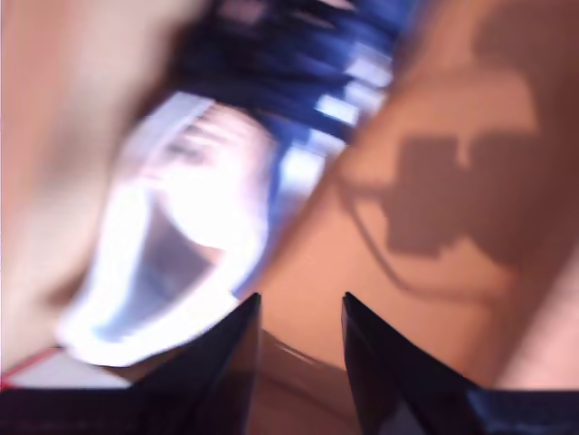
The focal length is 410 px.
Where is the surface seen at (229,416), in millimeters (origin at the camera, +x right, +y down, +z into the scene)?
(-15, 45, 94)

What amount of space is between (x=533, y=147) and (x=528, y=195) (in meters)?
0.026

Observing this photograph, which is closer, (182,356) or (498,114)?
(182,356)

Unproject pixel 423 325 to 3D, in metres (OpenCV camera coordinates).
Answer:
(0.076, 0.064, 0.245)

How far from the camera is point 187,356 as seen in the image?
9.0cm

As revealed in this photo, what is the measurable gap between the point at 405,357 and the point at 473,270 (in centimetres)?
16.5

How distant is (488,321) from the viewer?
237 millimetres

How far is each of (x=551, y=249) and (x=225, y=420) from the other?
0.210m

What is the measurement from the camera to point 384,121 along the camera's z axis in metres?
0.238

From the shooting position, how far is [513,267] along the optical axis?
23.3 cm

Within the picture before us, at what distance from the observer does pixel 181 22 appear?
225mm

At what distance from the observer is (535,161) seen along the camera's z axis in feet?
0.733

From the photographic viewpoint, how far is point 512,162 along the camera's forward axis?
22.5cm

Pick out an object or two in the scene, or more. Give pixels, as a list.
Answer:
- blue shoe (226, 181)

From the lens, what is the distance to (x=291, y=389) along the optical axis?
0.879 feet

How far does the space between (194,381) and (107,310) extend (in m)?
0.190

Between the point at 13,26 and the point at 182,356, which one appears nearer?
the point at 182,356
